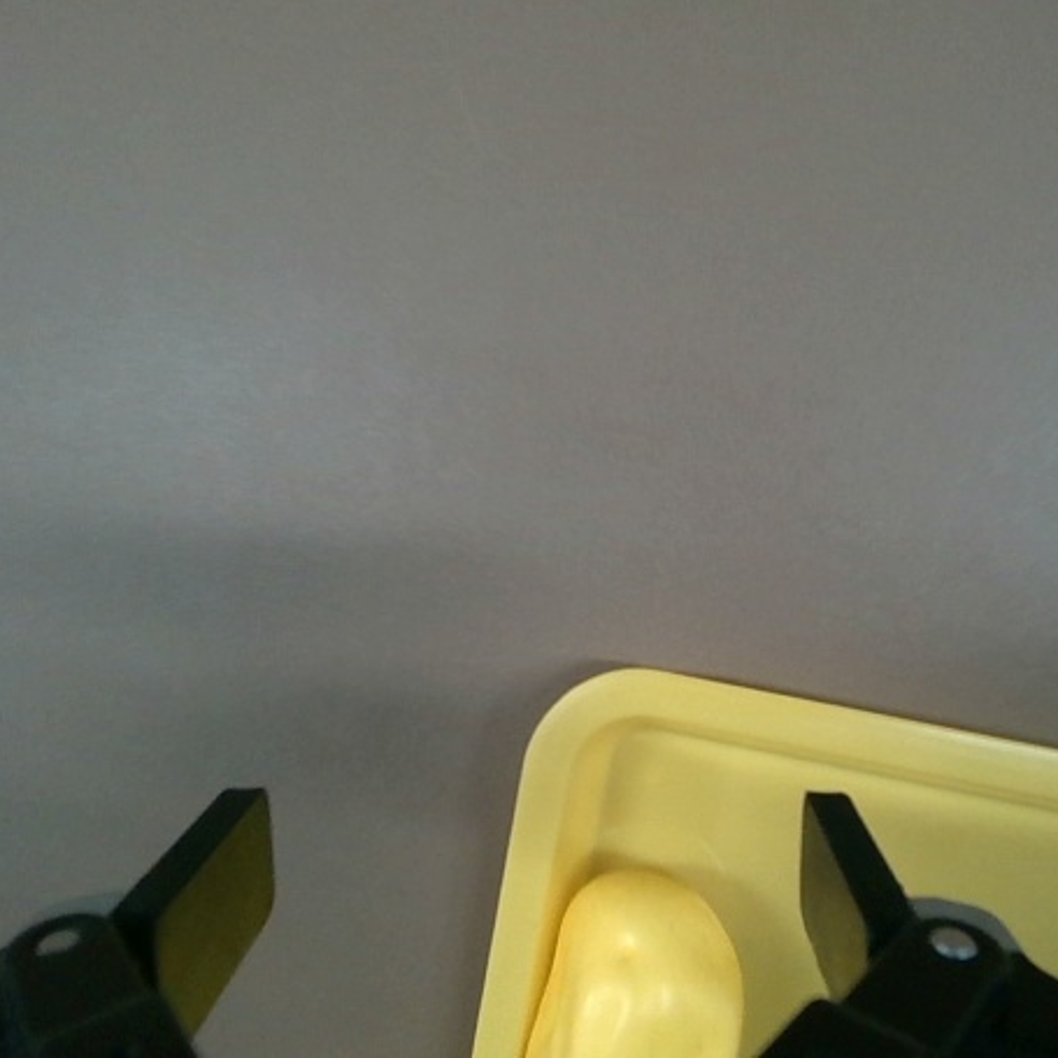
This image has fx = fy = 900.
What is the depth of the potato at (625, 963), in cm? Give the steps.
Real span ≈ 5.8 cm
Edge pixels: (552, 963), (738, 963)
Span in pixels = 738 - 552 = 186 px
Distance = focal length · real span / span in pixels = 900 · 5.8 / 186 = 28.1 cm
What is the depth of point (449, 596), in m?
0.318
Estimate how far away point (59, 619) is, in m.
0.342
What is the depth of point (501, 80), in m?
0.321
